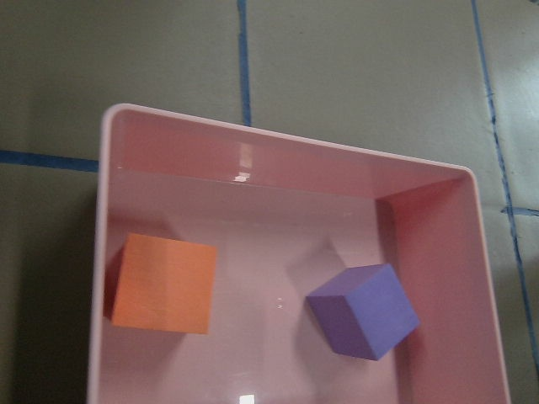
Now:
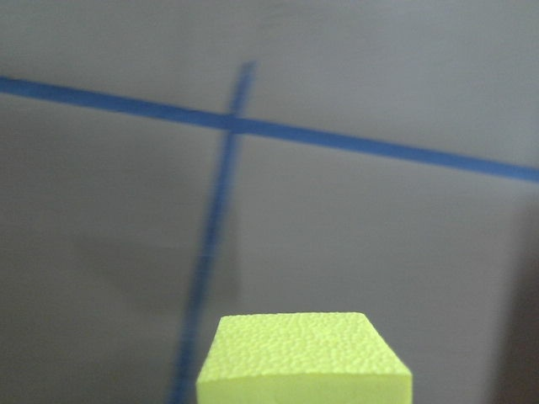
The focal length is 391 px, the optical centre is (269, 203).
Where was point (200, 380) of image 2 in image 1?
moved
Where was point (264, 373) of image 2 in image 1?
moved
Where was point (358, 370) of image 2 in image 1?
moved
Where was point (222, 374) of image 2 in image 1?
moved
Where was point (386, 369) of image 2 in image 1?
moved
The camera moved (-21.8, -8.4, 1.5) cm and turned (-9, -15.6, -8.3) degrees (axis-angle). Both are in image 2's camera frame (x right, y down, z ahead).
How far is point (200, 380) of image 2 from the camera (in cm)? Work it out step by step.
In image 1: it moved, so can't triangulate
Estimated depth ≈ 9.0 cm
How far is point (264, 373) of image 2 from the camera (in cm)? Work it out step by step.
In image 1: it moved, so can't triangulate
Estimated depth ≈ 9.2 cm
